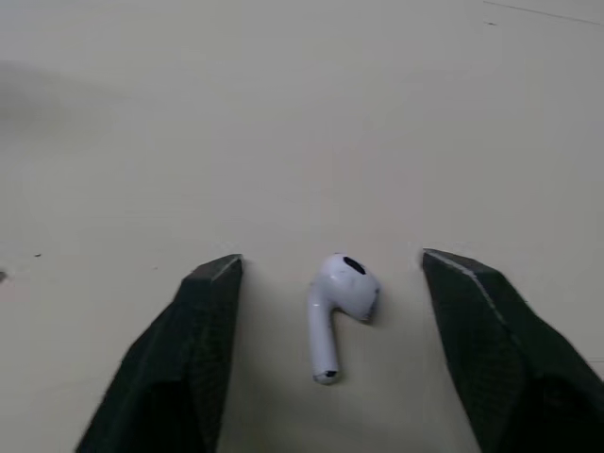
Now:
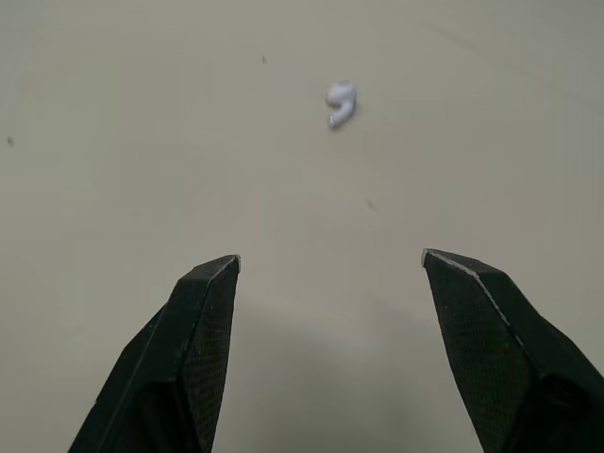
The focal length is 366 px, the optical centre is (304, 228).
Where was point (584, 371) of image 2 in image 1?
on the gripper
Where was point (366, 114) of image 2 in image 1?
out of view
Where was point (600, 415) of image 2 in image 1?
on the gripper
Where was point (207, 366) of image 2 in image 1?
on the gripper
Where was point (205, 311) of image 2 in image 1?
on the gripper
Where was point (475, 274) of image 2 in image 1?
on the gripper
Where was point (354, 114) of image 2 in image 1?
out of view
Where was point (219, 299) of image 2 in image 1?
on the gripper
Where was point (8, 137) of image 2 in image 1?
out of view
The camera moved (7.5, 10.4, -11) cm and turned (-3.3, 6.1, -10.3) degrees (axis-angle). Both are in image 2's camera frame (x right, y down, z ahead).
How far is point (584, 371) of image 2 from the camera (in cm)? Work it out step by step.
In image 1: it moves with the camera, so can't triangulate
Estimated depth ≈ 5.8 cm
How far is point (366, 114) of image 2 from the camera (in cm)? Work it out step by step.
In image 1: out of view, so can't triangulate
Estimated depth ≈ 21.6 cm
